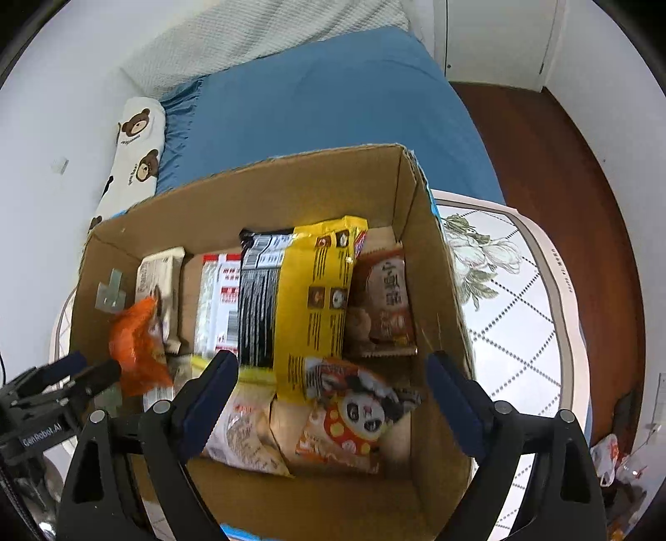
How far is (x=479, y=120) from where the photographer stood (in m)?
0.995

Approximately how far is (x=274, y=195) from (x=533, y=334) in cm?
25.5

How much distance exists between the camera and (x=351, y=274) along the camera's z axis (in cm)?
19.2

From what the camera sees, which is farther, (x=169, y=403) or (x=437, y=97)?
(x=437, y=97)

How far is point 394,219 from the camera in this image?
21.7 cm

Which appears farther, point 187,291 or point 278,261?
point 187,291

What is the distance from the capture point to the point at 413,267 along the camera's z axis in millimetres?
179

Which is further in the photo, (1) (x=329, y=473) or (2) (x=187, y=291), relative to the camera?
(2) (x=187, y=291)

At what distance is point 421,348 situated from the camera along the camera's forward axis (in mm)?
170

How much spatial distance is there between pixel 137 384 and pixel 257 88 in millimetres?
1027

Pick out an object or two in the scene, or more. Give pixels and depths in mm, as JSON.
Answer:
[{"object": "brown printed snack packet", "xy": [385, 299], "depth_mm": 194}]

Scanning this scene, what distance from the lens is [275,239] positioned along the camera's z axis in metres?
0.221

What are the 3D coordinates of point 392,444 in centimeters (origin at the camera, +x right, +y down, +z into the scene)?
(5.4, 13.9, 18.2)

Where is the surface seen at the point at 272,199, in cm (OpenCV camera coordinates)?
(-4.4, -6.2, 18.9)

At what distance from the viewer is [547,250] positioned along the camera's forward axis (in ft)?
0.725

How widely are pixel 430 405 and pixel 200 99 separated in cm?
129.8

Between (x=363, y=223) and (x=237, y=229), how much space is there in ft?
0.377

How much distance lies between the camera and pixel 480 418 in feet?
0.198
